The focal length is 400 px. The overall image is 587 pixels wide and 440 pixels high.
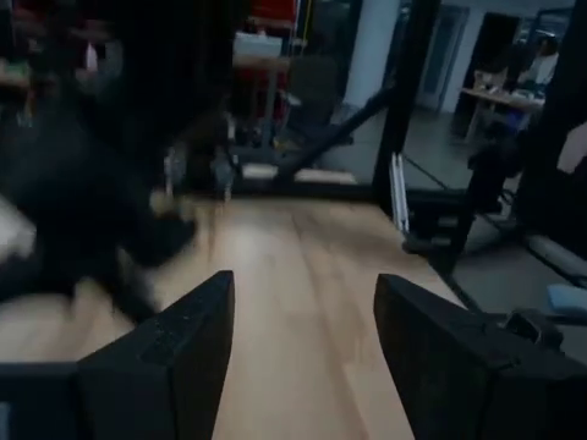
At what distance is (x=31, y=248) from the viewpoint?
181 mm

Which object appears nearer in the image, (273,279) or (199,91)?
(199,91)

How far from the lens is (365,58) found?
4.928 m

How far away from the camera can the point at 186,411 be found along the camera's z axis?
0.214ft

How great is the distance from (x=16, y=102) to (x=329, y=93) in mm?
2371

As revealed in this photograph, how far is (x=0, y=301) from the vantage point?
6.76 inches

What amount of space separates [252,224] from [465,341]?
59.4 cm

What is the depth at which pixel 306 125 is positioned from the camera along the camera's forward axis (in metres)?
3.462

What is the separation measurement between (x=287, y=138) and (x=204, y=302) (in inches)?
135.53

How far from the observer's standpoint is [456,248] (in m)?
0.878

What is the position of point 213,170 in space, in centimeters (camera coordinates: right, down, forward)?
(-15.2, -9.4, 74.4)

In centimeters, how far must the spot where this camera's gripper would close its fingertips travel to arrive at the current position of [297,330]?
33.5

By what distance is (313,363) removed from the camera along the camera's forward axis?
0.389 m

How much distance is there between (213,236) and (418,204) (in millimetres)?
437

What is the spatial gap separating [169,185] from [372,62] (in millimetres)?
4798

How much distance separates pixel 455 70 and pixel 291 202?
5.450 meters

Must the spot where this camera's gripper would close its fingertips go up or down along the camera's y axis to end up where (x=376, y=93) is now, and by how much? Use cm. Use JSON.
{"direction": "up", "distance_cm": 25.0}

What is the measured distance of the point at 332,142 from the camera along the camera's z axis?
74.8cm

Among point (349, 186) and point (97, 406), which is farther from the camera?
point (349, 186)

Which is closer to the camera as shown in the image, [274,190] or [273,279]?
[273,279]

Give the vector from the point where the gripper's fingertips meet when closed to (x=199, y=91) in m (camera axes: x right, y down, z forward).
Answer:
(-0.053, -0.087, 0.093)

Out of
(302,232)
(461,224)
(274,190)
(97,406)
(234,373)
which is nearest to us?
(97,406)

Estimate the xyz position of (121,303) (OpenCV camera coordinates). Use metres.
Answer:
(-0.089, 0.043, 0.200)

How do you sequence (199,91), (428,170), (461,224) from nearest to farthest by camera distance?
(199,91)
(461,224)
(428,170)

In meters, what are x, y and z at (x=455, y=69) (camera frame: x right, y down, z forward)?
(2.150, -2.011, 5.367)

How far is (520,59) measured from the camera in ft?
16.354

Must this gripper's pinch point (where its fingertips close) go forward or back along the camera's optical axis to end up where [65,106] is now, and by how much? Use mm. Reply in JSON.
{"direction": "forward", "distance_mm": 67}
